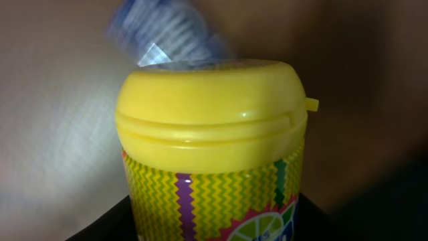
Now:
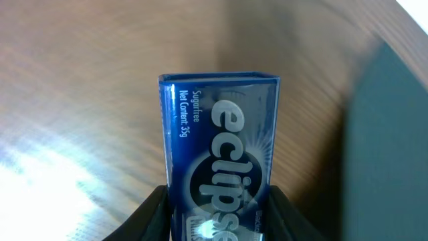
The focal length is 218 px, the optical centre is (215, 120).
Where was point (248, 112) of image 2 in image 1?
moved
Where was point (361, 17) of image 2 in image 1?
out of view
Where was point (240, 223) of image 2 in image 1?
moved
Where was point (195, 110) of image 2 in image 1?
moved
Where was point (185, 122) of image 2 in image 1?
moved
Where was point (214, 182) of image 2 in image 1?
moved
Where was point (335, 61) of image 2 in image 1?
out of view
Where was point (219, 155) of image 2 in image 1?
moved
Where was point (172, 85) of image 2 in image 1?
moved
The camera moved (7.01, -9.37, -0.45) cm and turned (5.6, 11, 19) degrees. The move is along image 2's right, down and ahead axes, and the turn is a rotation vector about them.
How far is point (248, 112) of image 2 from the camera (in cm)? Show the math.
Same point in image 1: it moved, so can't triangulate
Depth by eye: about 6.8 cm
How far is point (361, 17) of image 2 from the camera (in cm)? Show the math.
Same point in image 1: out of view, so can't triangulate
Depth by eye: about 24.5 cm
